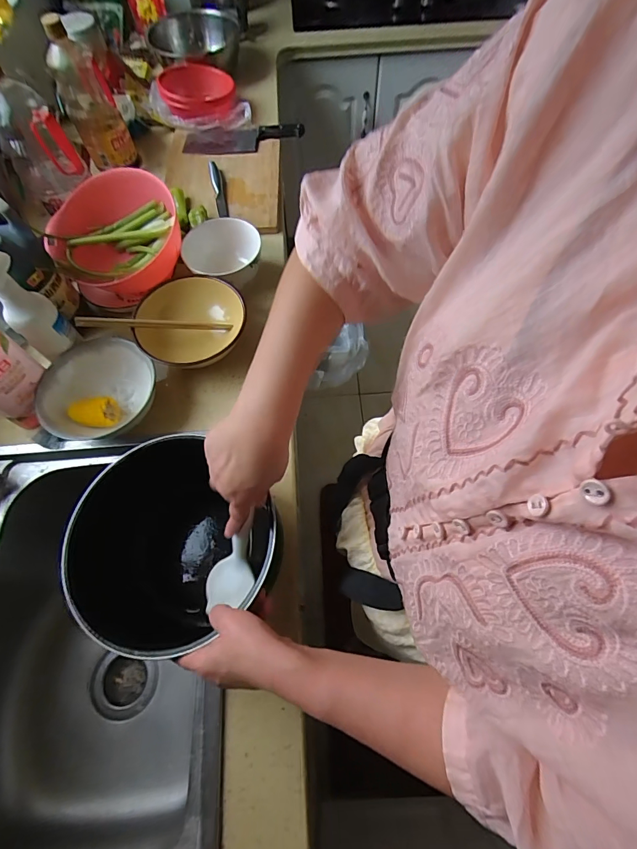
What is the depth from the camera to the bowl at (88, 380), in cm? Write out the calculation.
Edge pixels: (36, 391), (154, 390)
Physical size parallel to the image plane ≈ 18.3 cm
Apparent size = √((154 − 36)² + (391 − 390)²) = 118 px
Focal length ≈ 400 px
Distance from the camera = focal length × physical size / apparent size = 400 × 18.3 / 118 = 62.0 cm
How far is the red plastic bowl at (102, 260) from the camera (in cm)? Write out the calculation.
Edge pixels: (61, 268), (164, 182)
Physical size parallel to the image plane ≈ 23.7 cm
Apparent size = √((164 − 61)² + (268 − 182)²) = 134 px
Distance from the camera = focal length × physical size / apparent size = 400 × 23.7 / 134 = 70.7 cm
